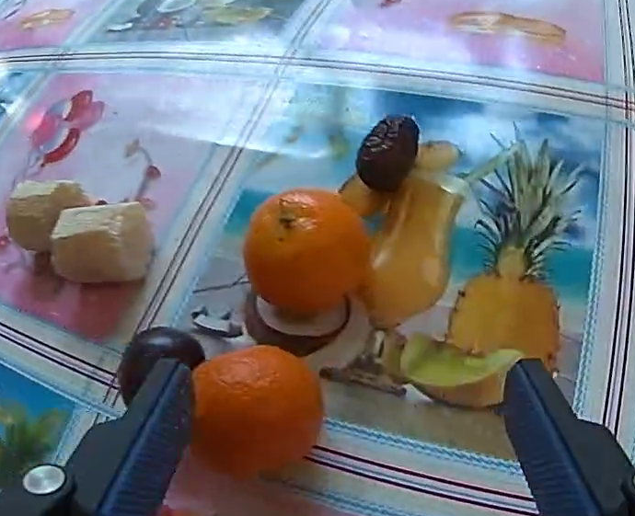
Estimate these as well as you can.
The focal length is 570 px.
How far is pixel [578, 498] from me, looking through this camera (centimetres)? Round it.
Depth: 7 centimeters.
How far is pixel [456, 473] from me, looking through this camera (centimetres)? Round it.
Depth: 14 centimeters.
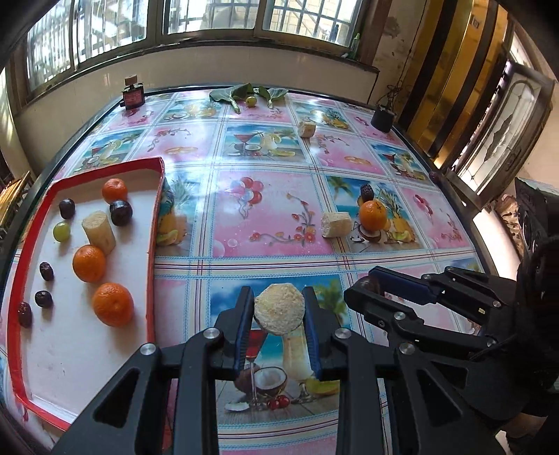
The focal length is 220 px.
How far is pixel [395, 131] from me, looking through this camera (centimetres)? Round it.
Depth: 48 centimeters.
How far is pixel [192, 138] from me, looking through this camera (centimetres)? Round it.
Depth: 30 centimeters.
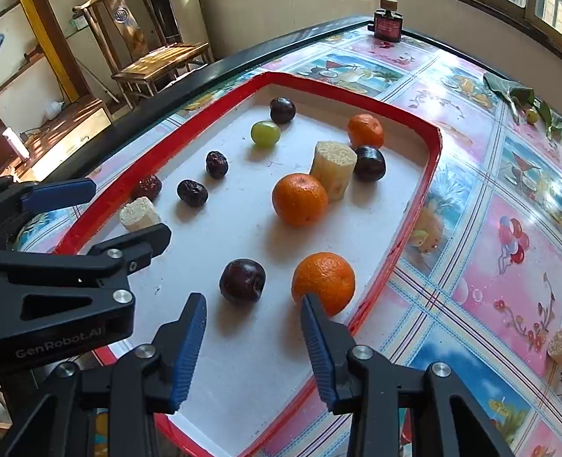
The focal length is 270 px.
How far is pixel [395, 308] from me, looking through this camera (centimetres)? Round it.
Depth: 16 centimeters.
How far is pixel [131, 116] from me, looking through this camera (centimetres)? Round it.
Depth: 30 centimeters.
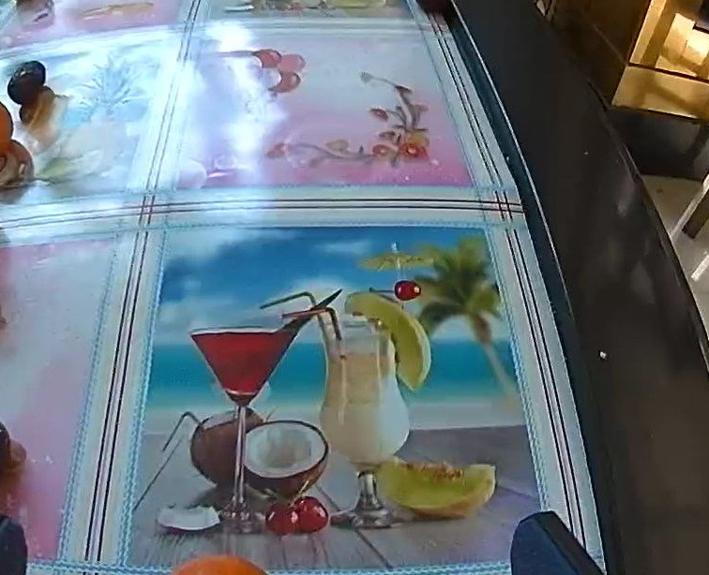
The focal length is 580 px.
How far is pixel [686, 555] from me, looking through this camera (centimetres)? Round it.
Depth: 15 centimeters.
How far is pixel [413, 357] from me, looking through this camera (centimetres)? Round it.
Depth: 19 centimeters.
